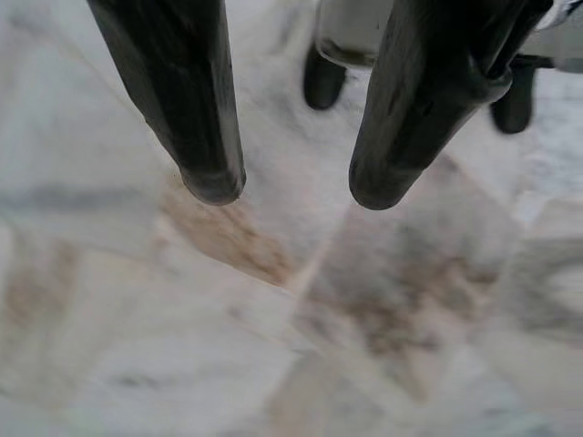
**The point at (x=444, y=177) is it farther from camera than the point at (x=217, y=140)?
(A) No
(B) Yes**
(B) Yes

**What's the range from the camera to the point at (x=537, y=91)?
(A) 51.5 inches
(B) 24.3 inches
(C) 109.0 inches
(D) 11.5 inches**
(B) 24.3 inches

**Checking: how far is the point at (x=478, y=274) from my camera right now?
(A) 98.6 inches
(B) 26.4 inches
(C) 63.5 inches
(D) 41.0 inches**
(B) 26.4 inches

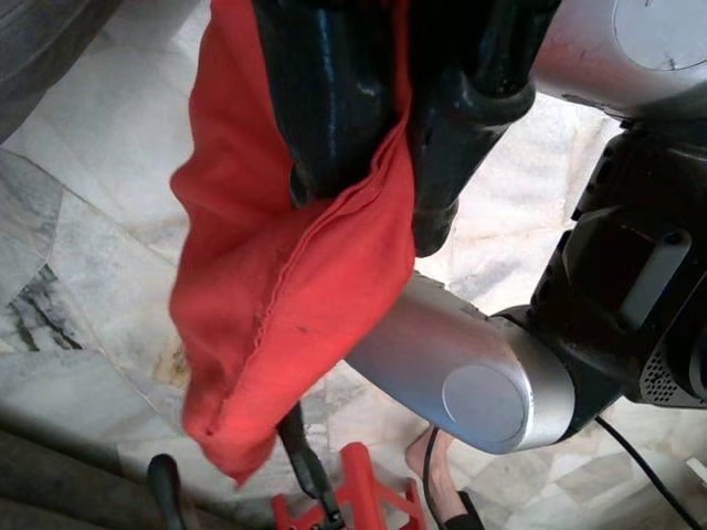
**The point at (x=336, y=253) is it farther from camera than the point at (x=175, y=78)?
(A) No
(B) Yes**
(A) No

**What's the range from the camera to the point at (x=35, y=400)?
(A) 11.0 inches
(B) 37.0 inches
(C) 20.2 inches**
(B) 37.0 inches

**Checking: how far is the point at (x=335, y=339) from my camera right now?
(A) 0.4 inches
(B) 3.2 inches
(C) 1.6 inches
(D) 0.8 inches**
(B) 3.2 inches

